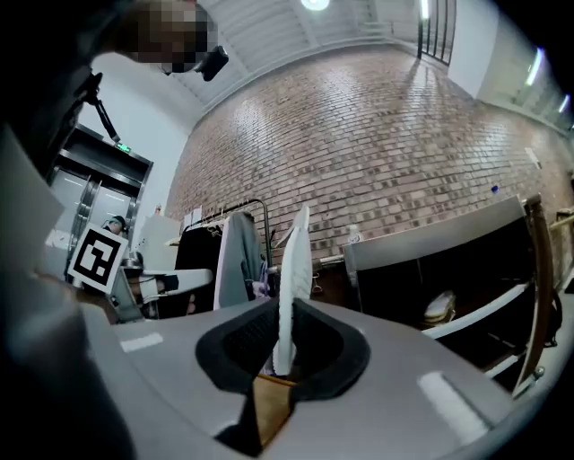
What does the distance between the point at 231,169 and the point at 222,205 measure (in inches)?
18.09

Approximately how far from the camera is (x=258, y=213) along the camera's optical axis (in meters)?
1.115

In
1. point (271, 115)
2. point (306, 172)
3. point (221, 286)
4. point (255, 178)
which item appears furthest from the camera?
point (271, 115)

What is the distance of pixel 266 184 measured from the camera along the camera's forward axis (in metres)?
1.156

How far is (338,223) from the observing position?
0.838m

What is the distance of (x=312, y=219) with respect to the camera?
0.914 meters

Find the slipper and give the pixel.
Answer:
(292, 269)

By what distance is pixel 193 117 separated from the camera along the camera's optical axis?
2820 mm

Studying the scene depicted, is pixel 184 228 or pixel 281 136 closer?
pixel 281 136

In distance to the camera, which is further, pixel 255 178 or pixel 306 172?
pixel 255 178

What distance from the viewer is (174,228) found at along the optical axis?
1584mm

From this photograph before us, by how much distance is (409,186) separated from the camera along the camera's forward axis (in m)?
0.691

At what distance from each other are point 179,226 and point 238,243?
172.9 centimetres

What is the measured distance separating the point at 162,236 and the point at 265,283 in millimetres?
1697

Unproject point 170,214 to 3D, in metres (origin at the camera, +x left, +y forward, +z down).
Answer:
(2.114, 1.976, -0.287)

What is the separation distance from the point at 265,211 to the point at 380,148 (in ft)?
3.210

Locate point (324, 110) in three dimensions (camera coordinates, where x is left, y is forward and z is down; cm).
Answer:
(-37.7, 113.0, -126.9)

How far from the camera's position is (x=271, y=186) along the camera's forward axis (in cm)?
112.8
